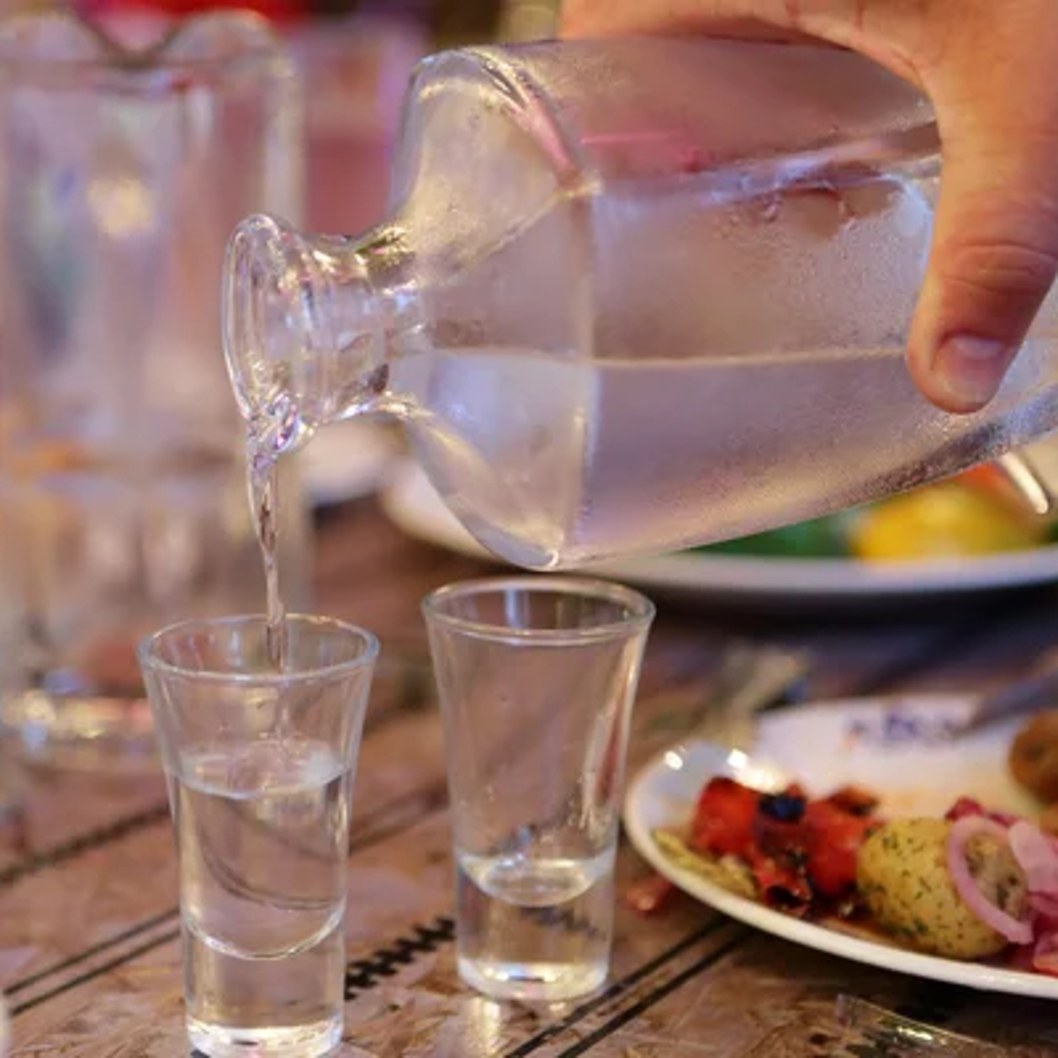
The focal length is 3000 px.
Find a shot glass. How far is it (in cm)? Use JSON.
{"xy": [535, 773], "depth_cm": 59.1}
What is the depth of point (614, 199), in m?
0.53
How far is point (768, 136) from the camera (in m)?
0.56
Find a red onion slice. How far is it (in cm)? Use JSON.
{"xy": [969, 882], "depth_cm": 59.3}
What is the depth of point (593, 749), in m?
0.59
